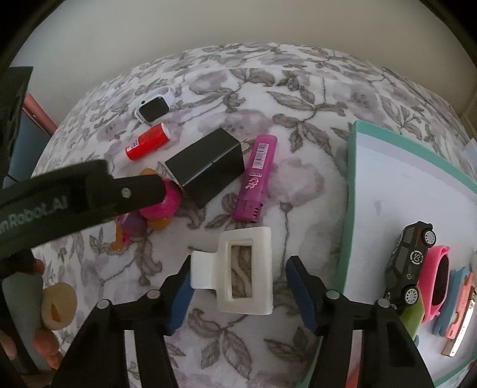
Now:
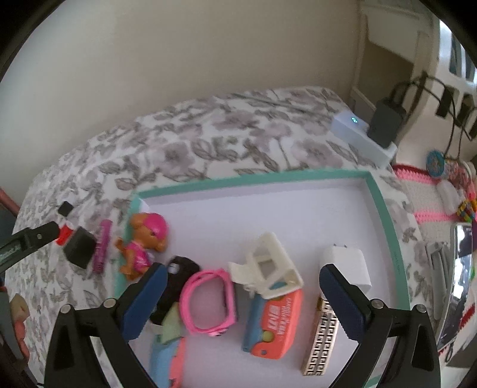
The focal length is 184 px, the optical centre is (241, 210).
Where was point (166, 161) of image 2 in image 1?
[352, 101]
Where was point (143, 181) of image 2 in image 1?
[325, 110]
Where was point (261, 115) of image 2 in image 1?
[422, 106]
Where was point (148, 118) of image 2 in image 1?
[289, 47]
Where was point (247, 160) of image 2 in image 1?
[429, 145]
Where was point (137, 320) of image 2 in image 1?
on the gripper
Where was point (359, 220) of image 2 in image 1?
out of view
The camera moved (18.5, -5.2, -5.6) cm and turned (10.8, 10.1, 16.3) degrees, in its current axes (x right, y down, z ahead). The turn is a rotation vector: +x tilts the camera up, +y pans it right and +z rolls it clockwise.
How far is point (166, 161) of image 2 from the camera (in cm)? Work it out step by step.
Same point in image 1: (352, 101)
Lens distortion: too large to triangulate
Depth by eye ≈ 26.7 cm
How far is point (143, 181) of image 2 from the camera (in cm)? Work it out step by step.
Same point in image 1: (325, 110)
Lens distortion: too large to triangulate
Depth by eye ≈ 25.5 cm
